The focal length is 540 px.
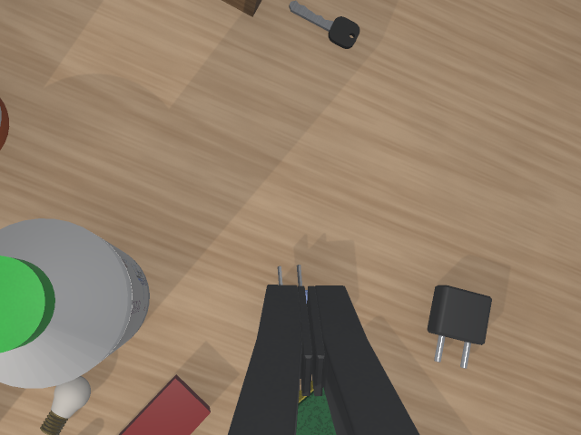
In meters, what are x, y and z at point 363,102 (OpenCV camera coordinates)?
(0.052, -0.082, 0.386)

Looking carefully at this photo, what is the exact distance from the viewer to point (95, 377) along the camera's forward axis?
329mm

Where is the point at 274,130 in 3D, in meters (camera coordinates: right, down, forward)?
(-0.011, -0.061, 0.372)

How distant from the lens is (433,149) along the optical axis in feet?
1.28

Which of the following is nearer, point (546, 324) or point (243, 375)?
point (243, 375)

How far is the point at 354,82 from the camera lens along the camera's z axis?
0.39m

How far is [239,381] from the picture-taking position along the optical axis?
344 millimetres

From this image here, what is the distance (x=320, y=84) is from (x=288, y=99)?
26 millimetres

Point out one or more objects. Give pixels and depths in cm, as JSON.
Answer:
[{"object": "plug", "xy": [458, 318], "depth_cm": 35.8}, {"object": "bulb", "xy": [65, 404], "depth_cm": 30.6}, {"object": "key", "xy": [334, 27], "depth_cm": 38.7}, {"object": "bottle", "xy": [27, 302], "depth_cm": 16.5}]

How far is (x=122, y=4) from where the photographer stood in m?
0.36

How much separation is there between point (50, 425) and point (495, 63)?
1.284 feet

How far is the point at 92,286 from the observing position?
20.3cm

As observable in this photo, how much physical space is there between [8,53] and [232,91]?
0.482 ft

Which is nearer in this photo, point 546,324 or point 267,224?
point 267,224

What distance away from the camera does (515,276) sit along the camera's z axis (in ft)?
1.28

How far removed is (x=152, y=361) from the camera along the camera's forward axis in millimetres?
336

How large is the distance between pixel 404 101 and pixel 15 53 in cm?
26.7
